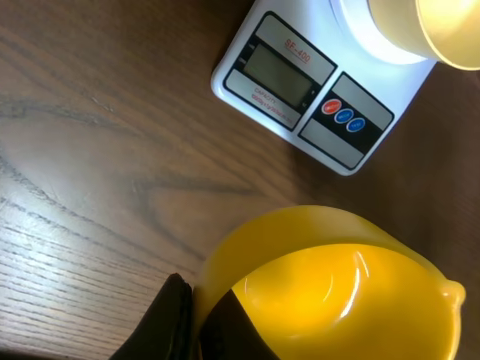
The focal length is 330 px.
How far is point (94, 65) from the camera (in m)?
0.20
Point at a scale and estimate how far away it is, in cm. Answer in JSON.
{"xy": [313, 74], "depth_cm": 22.7}
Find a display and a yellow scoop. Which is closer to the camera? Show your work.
Display: pixel (267, 68), depth ≈ 21.8 cm
Yellow scoop: pixel (345, 298), depth ≈ 10.7 cm
Compare the depths: 10.7 < 21.8
Closer: yellow scoop
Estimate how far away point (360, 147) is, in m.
0.26
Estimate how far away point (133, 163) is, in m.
0.23
